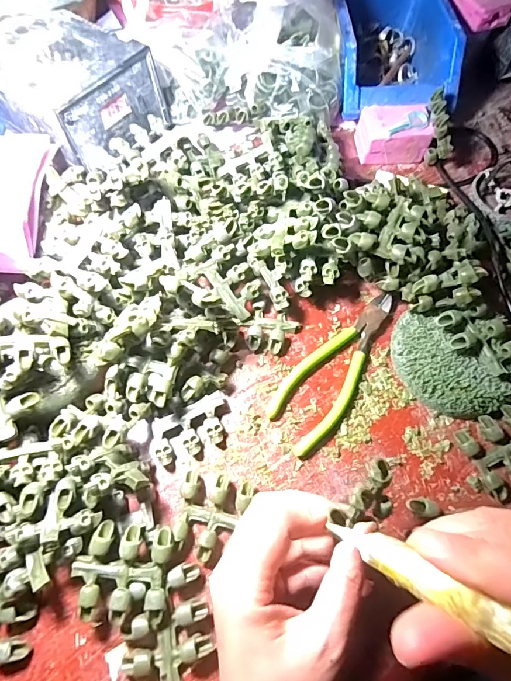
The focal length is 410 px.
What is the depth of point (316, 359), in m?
0.339
